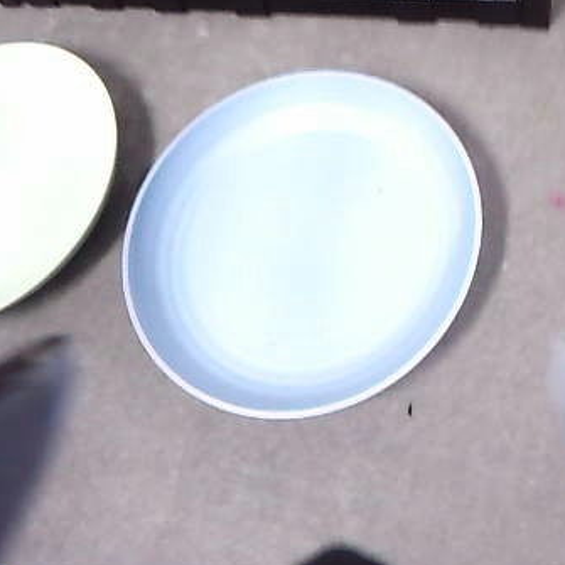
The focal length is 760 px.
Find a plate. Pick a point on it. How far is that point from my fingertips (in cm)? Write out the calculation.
Where the fingertips would meet: pixel (329, 354), depth ~ 13.4 cm
Plate: pixel (304, 235), depth ~ 43.4 cm
Ahead = object depth - fingertip depth = 43.4 - 13.4 = 30.0 cm
Right of the fingertips ~ -1.5 cm
Down from the fingertips ~ -1.0 cm
Straight-line distance = sqrt(ahead**2 + right**2 + down**2) = sqrt(30.0**2 + (-1.5)**2 + (-1.0)**2) = 30.1 cm
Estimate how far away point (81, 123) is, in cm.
50.5
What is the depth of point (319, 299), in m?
0.415
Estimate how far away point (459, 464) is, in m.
0.361
